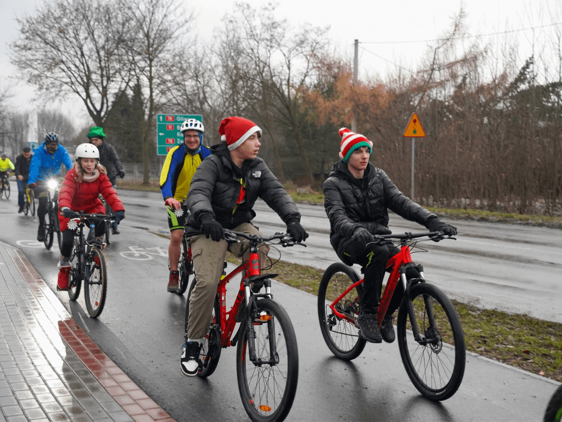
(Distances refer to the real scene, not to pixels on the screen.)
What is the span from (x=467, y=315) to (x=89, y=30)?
3558cm

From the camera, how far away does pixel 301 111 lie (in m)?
37.8

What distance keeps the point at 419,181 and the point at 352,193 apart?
16.7 m

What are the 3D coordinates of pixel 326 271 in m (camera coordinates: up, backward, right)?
(-0.54, -5.12, 0.41)

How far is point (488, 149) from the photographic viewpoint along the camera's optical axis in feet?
62.0

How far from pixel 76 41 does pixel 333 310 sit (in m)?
36.1

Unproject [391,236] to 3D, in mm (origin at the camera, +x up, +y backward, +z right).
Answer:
(-182, -4127, 795)

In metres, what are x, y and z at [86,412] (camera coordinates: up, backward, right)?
(-1.29, -3.69, -1.25)

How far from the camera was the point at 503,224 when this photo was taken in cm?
1614

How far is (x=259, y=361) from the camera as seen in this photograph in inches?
142

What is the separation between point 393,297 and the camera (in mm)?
4295

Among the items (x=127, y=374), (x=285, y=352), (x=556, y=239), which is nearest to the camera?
(x=285, y=352)

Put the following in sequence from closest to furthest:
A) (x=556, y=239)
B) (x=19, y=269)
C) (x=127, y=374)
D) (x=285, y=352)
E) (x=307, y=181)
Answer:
(x=285, y=352) < (x=127, y=374) < (x=19, y=269) < (x=556, y=239) < (x=307, y=181)

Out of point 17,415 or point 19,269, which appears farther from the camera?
point 19,269

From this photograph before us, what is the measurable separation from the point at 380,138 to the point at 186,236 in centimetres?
2120

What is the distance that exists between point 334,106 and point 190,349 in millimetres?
26052

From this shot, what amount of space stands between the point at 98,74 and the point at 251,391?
1467 inches

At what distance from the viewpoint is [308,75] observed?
117ft

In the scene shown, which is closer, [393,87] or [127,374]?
[127,374]

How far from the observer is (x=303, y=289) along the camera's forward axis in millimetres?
7624

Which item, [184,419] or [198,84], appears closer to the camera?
[184,419]

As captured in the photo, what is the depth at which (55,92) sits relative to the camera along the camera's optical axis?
36688 millimetres

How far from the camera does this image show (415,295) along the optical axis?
13.3ft
